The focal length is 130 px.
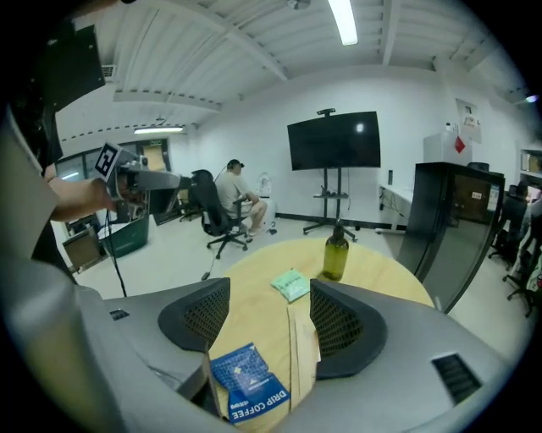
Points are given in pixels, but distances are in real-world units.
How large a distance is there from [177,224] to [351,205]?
546.9 cm

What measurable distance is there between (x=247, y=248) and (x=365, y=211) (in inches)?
105.73

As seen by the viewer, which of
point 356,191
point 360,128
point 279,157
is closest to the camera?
point 360,128

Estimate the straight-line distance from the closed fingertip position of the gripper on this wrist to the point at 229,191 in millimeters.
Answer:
1957

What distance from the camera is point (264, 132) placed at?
312.6 cm

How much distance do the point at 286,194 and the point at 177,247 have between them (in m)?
3.10

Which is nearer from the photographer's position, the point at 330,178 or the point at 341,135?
the point at 341,135

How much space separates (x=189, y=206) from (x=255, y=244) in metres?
3.96

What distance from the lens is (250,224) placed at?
3.24 metres

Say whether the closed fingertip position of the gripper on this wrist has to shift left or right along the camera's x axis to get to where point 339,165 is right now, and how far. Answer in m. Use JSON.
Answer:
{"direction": "right", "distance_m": 1.269}

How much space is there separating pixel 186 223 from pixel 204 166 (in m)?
2.58

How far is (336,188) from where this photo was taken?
8.228ft

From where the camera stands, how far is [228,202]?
1978 millimetres

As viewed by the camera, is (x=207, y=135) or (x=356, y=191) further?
(x=207, y=135)

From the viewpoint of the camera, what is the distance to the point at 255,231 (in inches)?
122.33

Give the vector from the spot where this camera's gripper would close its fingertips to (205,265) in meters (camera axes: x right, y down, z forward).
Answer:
(-1.078, 0.819, 1.942)

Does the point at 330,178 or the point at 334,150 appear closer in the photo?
the point at 334,150

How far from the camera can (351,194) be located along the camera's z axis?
2478 mm

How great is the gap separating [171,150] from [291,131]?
5.23m

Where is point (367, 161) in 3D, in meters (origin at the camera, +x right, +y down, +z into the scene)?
(1.637, -0.886, 1.650)

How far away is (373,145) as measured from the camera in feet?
4.95

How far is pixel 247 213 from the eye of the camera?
2.35 m

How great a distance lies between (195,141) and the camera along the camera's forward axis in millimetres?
4730

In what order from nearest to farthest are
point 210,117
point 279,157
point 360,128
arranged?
point 360,128
point 279,157
point 210,117

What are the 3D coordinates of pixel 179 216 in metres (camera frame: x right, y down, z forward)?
(-3.840, 0.030, 5.003)

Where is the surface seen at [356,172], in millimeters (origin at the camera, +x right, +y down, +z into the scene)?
(1910, -934, 2263)

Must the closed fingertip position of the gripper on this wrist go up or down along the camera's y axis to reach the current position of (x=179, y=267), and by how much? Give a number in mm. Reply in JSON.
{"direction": "down", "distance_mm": 888}
